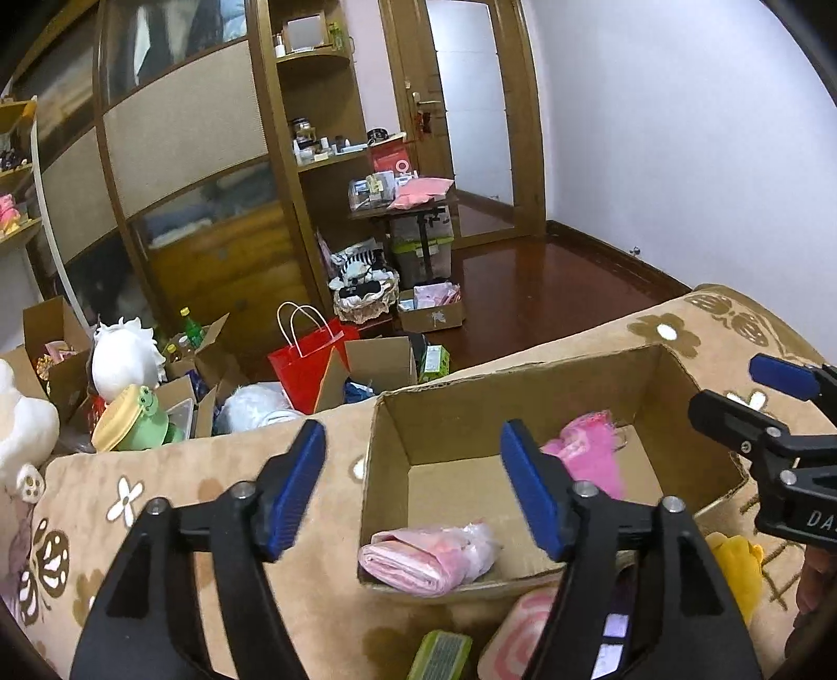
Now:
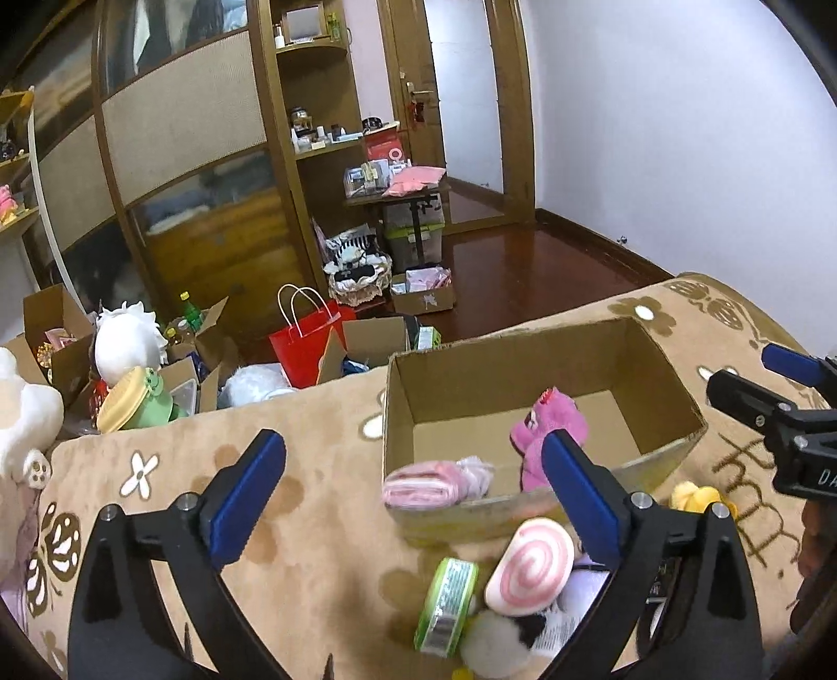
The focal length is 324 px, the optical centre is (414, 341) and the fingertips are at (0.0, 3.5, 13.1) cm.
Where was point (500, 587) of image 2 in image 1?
[496, 663]
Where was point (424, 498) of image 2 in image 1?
[409, 581]
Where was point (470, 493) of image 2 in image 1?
[467, 578]
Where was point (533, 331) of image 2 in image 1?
[547, 366]
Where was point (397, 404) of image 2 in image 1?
[385, 450]
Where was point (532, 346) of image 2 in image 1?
[546, 381]
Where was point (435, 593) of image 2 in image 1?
[419, 668]
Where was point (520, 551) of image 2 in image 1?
[522, 625]
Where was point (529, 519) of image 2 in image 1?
[533, 590]
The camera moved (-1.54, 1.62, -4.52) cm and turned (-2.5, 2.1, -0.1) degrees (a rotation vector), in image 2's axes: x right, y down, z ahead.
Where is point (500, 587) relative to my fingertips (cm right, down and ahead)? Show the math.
Match in image 1: (496, 663)
Lens distortion: too large to triangulate
Depth ≈ 16.9 cm
Right of the camera ≈ 5.9 cm
Down from the camera ≈ 16.8 cm
Offset = (right, down, depth) - fingertips = (5.9, 16.8, 16.9) - (0.0, 3.5, 13.1) = (5.9, 13.3, 3.8) cm
Between the fingers? no
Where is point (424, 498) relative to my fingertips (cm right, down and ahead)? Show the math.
Match in image 1: (409, 581)
Lens distortion: too large to triangulate
Depth ≈ 15.9 cm
Right of the camera ≈ 0.5 cm
Down from the camera ≈ 8.4 cm
Offset = (right, down, depth) - fingertips = (0.5, 8.4, 15.9) - (0.0, 3.5, 13.1) = (0.5, 4.9, 2.8) cm
Between the fingers? no
